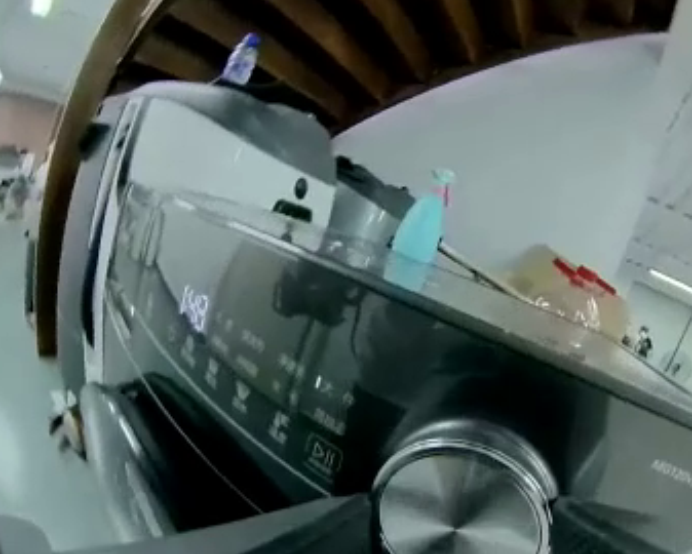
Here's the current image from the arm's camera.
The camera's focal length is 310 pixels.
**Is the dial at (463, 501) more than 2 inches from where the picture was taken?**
yes

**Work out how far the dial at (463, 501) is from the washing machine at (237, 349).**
4.8 inches

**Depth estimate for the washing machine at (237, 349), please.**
6.0 inches

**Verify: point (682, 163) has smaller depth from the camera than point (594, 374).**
no

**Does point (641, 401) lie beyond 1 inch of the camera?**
yes

